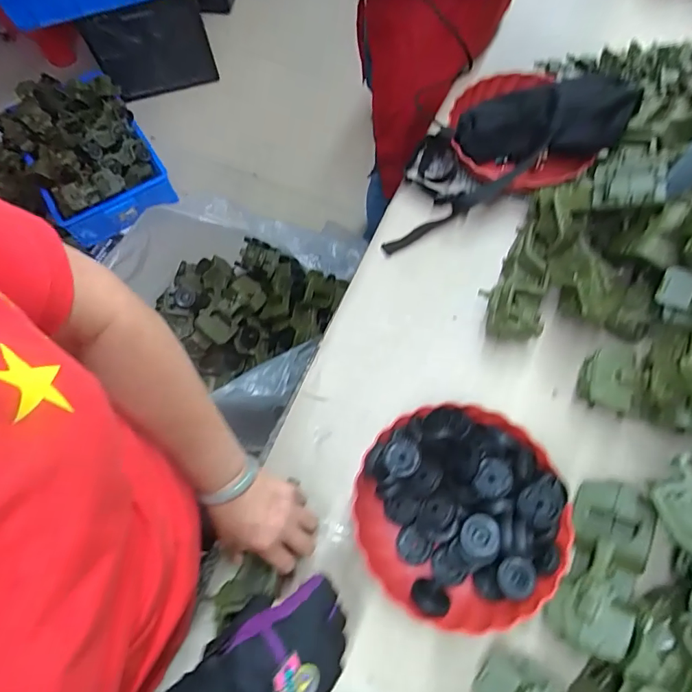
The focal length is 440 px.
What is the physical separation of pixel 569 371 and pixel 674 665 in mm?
334

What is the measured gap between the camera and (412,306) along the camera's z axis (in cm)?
66.0

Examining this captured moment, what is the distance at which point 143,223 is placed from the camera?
3.474ft

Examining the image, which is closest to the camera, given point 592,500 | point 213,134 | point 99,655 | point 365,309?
point 99,655

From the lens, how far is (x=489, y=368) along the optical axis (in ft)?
2.016

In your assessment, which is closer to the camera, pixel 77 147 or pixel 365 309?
pixel 365 309

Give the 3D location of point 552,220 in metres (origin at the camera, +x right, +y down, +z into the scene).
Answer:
(0.282, -0.172, 0.594)

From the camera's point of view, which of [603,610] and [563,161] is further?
[563,161]

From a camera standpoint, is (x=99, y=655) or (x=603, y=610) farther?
(x=603, y=610)

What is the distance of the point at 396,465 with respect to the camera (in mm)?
514

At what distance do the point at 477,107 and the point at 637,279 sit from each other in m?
0.361

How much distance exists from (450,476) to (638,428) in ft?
0.902

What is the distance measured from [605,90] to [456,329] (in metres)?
0.415

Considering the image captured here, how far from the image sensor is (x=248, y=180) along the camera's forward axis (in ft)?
5.823

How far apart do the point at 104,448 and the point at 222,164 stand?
186.9 centimetres

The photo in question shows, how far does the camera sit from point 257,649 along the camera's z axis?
378mm

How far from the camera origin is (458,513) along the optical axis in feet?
1.640

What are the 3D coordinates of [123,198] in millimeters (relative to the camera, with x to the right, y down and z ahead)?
(-797, -531, 1562)

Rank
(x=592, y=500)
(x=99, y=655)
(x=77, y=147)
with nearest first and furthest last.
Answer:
(x=99, y=655) < (x=592, y=500) < (x=77, y=147)

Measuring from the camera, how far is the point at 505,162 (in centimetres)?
73.8

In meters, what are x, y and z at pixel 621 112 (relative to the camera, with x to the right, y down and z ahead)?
(0.402, -0.340, 0.635)

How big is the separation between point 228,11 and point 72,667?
108.83 inches

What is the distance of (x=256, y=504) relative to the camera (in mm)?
450
